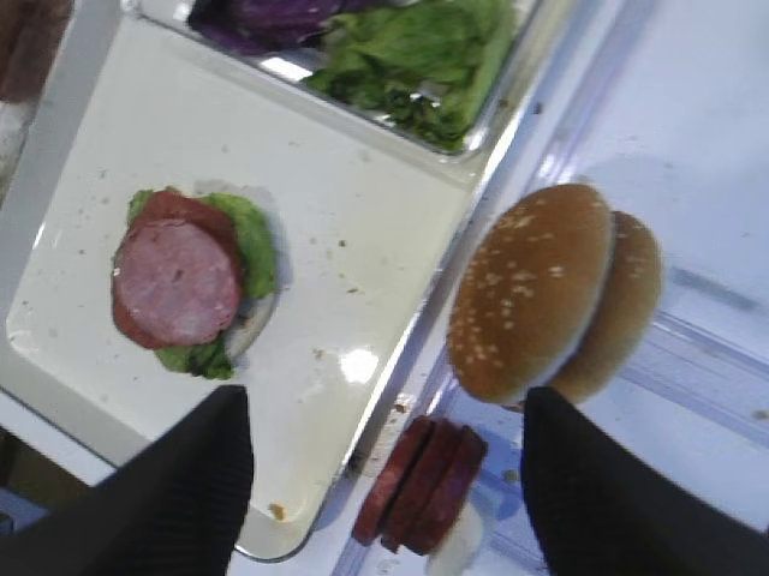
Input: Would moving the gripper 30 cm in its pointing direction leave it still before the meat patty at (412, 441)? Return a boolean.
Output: False
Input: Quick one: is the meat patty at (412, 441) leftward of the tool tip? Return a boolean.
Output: False
